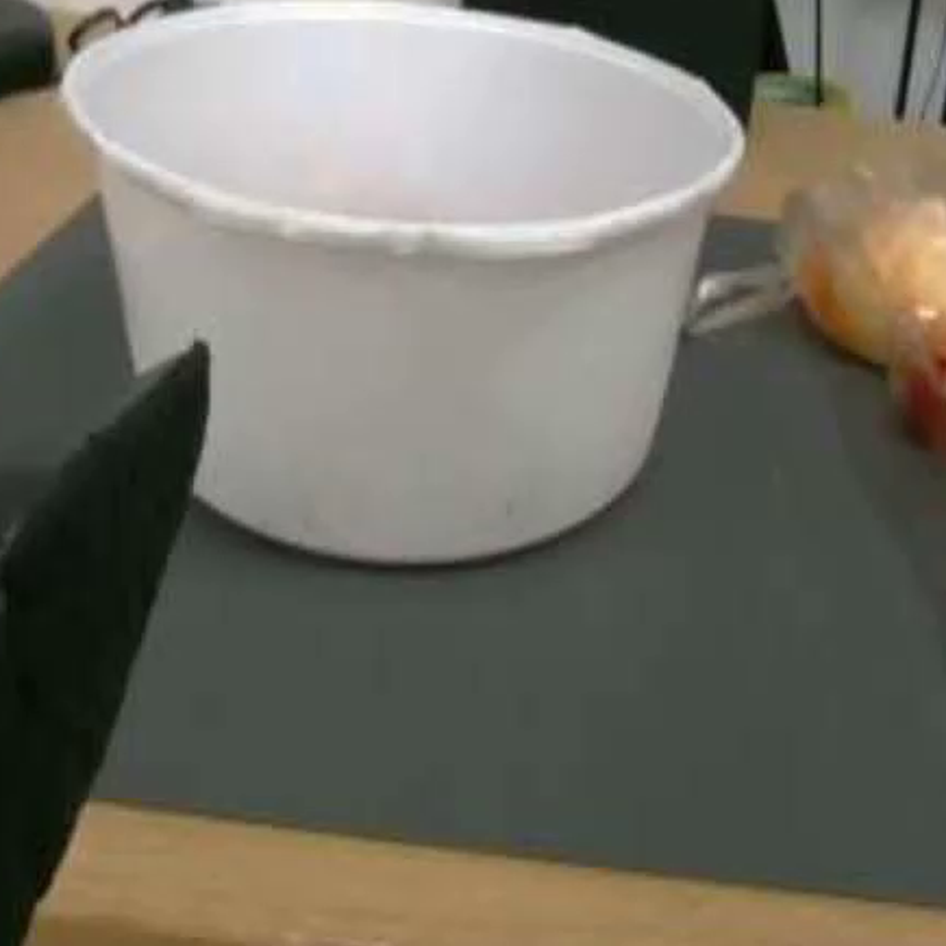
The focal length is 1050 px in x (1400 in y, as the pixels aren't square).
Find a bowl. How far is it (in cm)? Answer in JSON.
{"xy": [407, 270], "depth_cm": 26.6}
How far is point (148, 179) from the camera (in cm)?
27.1
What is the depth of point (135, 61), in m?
0.378
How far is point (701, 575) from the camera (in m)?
0.333
